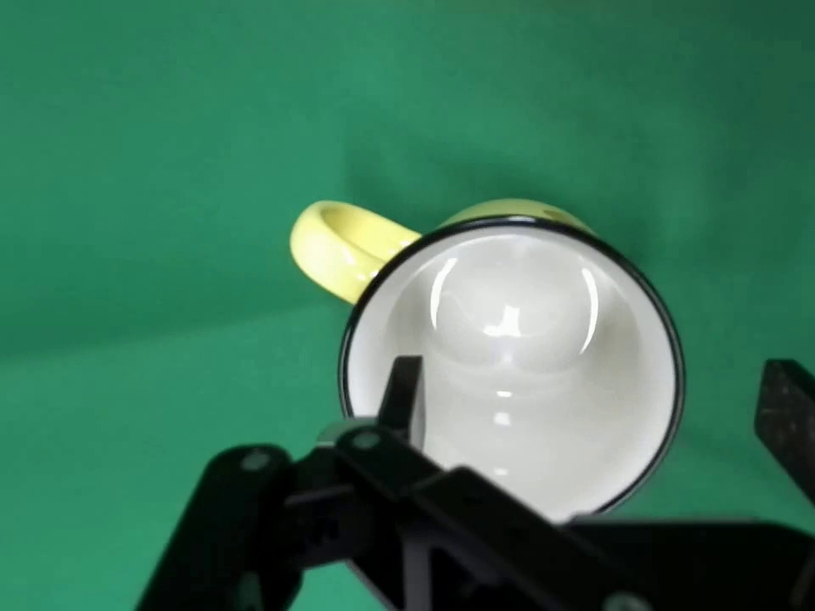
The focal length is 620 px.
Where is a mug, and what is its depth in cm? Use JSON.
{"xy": [503, 295], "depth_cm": 23.8}
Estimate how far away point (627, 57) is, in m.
0.226
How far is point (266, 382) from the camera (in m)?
0.275
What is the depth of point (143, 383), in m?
0.280
